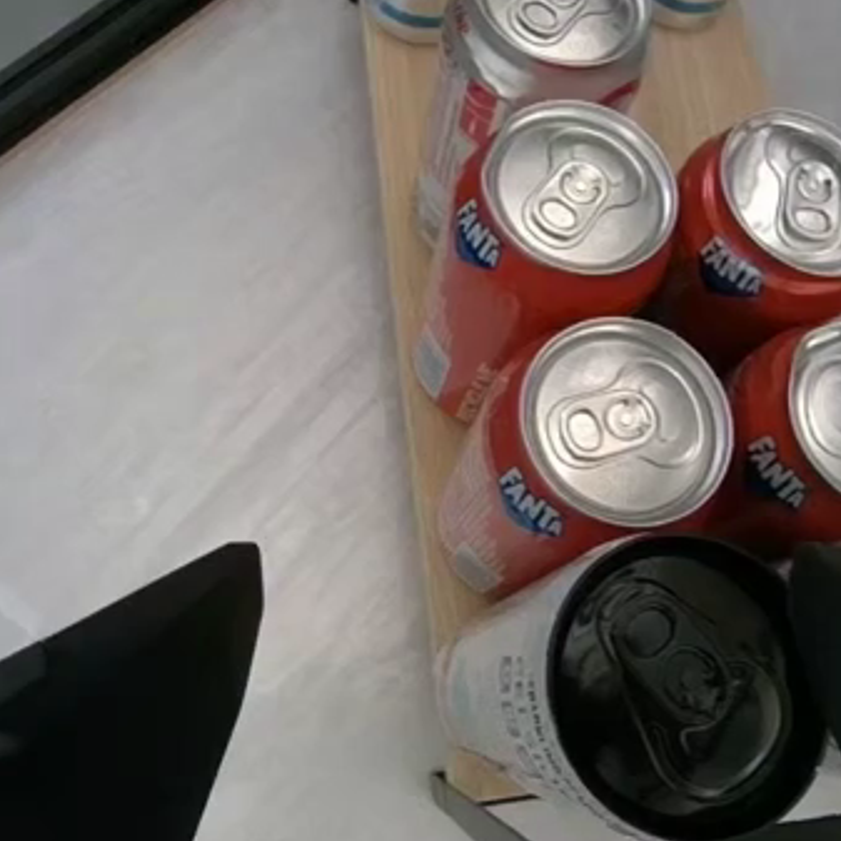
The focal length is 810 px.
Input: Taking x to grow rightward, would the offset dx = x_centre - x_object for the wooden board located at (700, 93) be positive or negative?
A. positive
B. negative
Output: B
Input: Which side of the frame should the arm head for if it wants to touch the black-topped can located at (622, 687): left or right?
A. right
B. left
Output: A
